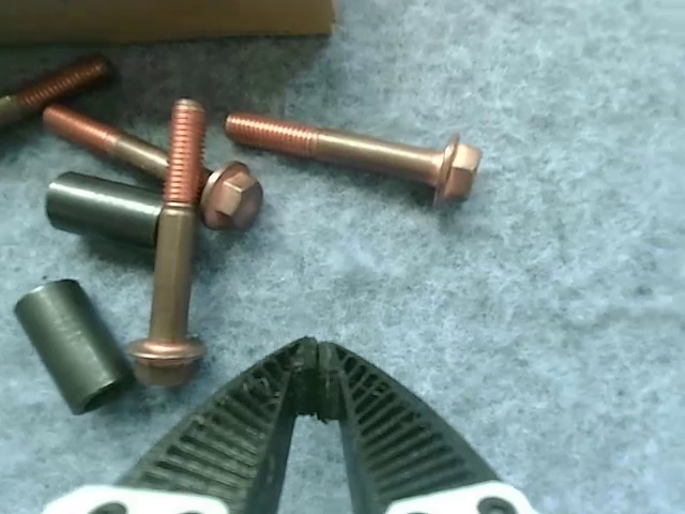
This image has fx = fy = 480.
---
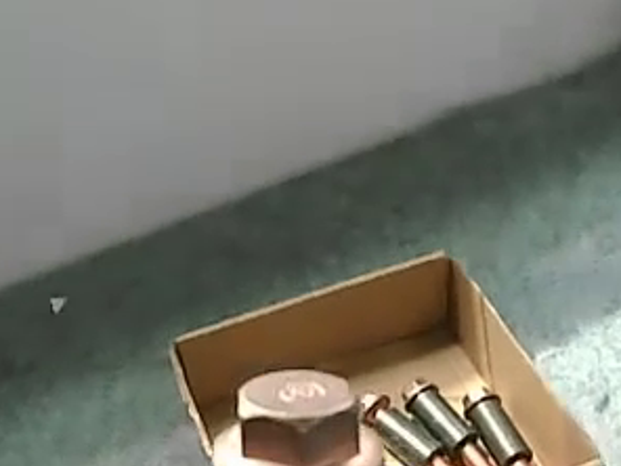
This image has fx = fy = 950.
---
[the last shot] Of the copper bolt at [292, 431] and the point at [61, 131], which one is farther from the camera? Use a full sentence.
Out of the point at [61, 131] and the copper bolt at [292, 431], the one further from the camera is the point at [61, 131].
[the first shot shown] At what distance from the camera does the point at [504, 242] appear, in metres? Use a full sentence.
The distance from the camera to the point at [504, 242] is 0.140 m.
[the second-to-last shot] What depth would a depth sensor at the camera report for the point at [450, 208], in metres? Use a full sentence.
The camera sees the point at [450, 208] at a depth of 0.142 m.
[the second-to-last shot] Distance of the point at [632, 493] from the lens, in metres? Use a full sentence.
The z-distance from the camera to the point at [632, 493] is 0.128 m.
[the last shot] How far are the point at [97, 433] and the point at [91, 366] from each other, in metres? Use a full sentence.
A straight line from the point at [97, 433] to the point at [91, 366] would be 0.050 m long.
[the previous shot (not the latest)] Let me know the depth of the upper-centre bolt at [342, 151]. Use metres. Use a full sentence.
The distance from the camera to the upper-centre bolt at [342, 151] comes out to 0.138 m.
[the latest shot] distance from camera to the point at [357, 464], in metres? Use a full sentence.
The picture puts the point at [357, 464] at a depth of 0.112 m.
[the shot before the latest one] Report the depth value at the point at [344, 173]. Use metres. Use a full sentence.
The depth at the point at [344, 173] is 0.146 m.
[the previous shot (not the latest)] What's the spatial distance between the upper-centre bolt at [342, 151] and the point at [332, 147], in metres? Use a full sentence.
The distance of the upper-centre bolt at [342, 151] from the point at [332, 147] is about 0.003 m.
